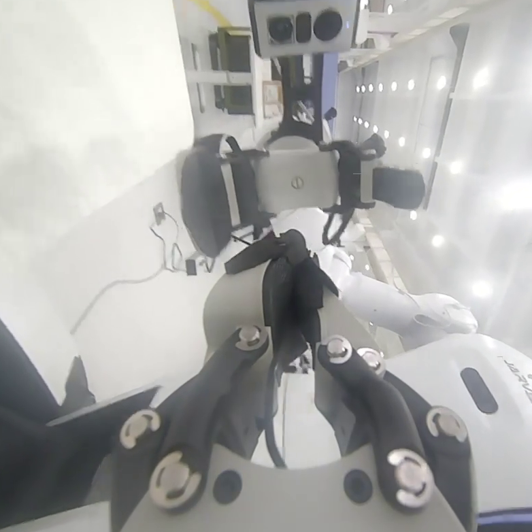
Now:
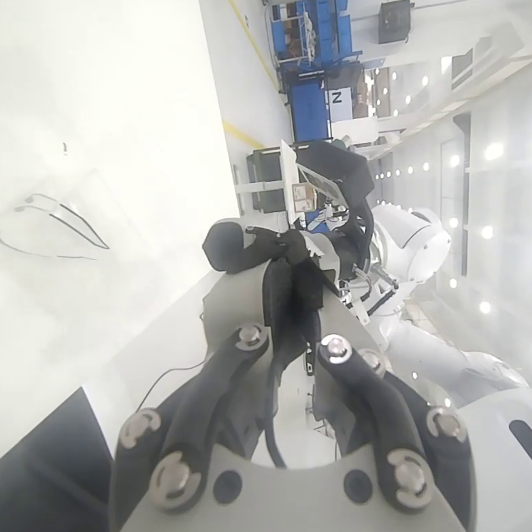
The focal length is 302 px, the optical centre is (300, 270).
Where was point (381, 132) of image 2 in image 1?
[370, 32]
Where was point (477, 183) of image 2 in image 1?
[458, 112]
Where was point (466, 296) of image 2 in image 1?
[422, 228]
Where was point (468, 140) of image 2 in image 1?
[459, 60]
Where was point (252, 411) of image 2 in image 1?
on the gripper
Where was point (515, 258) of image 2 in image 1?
[474, 197]
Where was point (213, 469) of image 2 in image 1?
on the gripper
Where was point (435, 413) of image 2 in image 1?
on the gripper
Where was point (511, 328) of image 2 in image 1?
[455, 263]
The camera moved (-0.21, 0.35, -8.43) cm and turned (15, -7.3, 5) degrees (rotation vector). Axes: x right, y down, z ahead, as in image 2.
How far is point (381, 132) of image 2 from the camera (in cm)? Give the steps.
Match in image 1: (370, 32)
Lens distortion: small
Corrected for the turn = (370, 32) rotated by (-15, 7.3, -5) degrees = (383, 130)
Disparity in x = 383 - 381 = 2 px, too small to triangulate
Depth by eye ≈ 652.3 cm
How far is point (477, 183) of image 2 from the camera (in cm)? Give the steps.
Match in image 1: (458, 112)
Lens distortion: small
Corrected for the turn = (458, 112) rotated by (-15, 7.3, -5) degrees = (480, 181)
Disparity in x = 480 - 477 = 3 px, too small to triangulate
Depth by eye ≈ 546.3 cm
